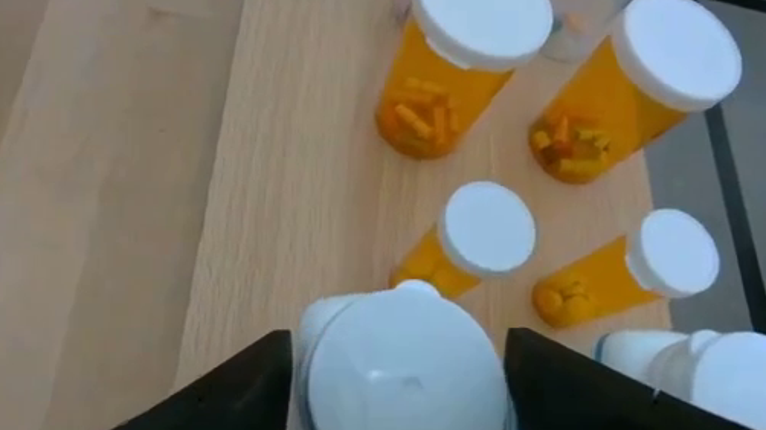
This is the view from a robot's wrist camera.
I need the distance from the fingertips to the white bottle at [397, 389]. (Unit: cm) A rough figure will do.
2 cm
